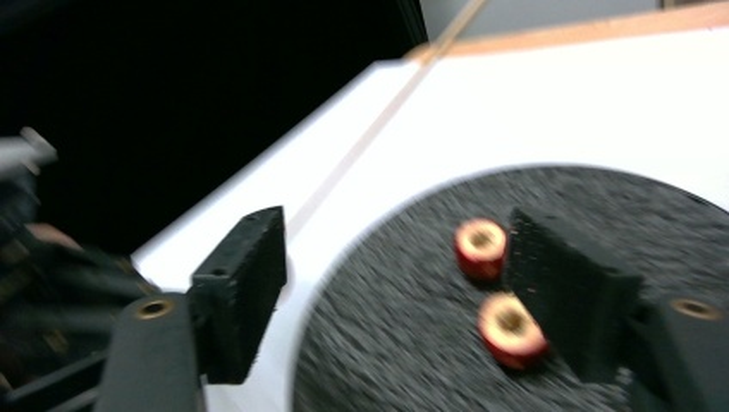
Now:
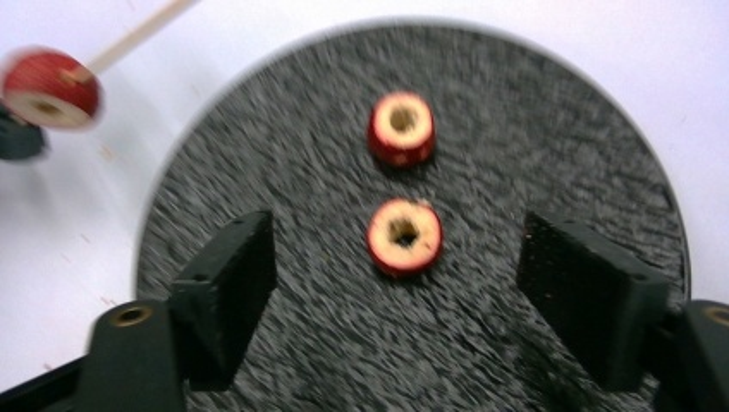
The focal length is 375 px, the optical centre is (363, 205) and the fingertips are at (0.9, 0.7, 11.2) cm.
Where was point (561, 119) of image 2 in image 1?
[614, 203]
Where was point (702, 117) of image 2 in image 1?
out of view
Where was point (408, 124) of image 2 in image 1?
[486, 241]
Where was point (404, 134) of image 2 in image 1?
[486, 248]
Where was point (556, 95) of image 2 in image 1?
[601, 189]
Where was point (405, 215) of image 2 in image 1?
[508, 308]
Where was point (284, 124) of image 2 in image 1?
[390, 275]
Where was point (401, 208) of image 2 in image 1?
[503, 303]
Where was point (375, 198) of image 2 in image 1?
[475, 305]
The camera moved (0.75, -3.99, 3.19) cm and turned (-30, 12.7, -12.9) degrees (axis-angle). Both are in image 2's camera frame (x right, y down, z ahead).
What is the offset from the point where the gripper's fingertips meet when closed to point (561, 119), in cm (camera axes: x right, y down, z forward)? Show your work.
Same point in image 1: (614, 203)
Lens distortion: small
Corrected for the turn = (614, 203) rotated by (30, -12.7, 12.9) degrees = (542, 52)
Parallax in y = 52 - 119 = -67 px
Pixels from centre = 52 - 205 = -153 px
Depth = (focal length * move down - pixels from centre * move ahead) / parallax = (375 * (-3.99) - (-153) * 3.19) / (-67) = (-1496.25 - (-488.07)) / (-67) = -1008.18 / (-67) = 15.0 cm
Right of the camera = (x - centre x) * depth / focal length = (561 - 363) * 15.0 / 375 = 7.9 cm
Down from the camera = (y - centre y) * depth / focal length = (119 - 205) * 15.0 / 375 = -3.4 cm
From the fingertips = (right, down, depth) - fingertips = (7.9, -3.4, 15.0) - (0.9, 0.7, 11.2) = (7.0, -4.1, 3.8) cm
Between the fingers? no
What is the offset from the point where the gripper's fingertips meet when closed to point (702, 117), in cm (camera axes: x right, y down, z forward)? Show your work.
Same point in image 1: out of view, so can't triangulate
Estimated depth ~ 16.5 cm
Right of the camera = (x - centre x) * depth / focal length = (702 - 363) * 16.5 / 375 = 14.9 cm
Down from the camera = (y - centre y) * depth / focal length = (117 - 205) * 16.5 / 375 = -3.9 cm
From the fingertips = (right, down, depth) - fingertips = (14.9, -3.9, 16.5) - (0.9, 0.7, 11.2) = (14.0, -4.6, 5.3) cm
Between the fingers? no
